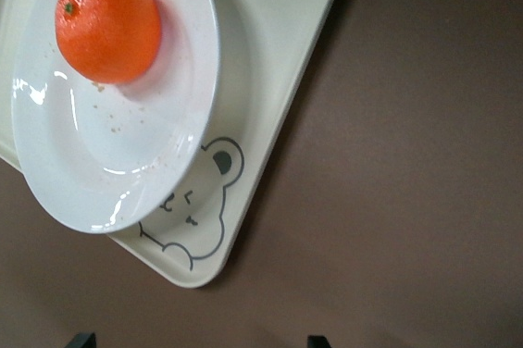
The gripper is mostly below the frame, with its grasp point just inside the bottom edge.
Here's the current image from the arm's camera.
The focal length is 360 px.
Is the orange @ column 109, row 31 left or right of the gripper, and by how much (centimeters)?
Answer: 6.7 centimeters to the left
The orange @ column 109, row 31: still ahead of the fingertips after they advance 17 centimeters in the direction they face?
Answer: no
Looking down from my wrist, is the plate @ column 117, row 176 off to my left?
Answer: yes
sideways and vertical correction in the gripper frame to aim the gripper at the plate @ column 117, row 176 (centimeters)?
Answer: 8.0 centimeters to the left and 7.5 centimeters up
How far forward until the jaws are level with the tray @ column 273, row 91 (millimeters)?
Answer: 85 millimeters
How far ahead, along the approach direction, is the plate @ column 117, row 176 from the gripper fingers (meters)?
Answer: 0.142 meters
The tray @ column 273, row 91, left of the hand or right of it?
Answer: right
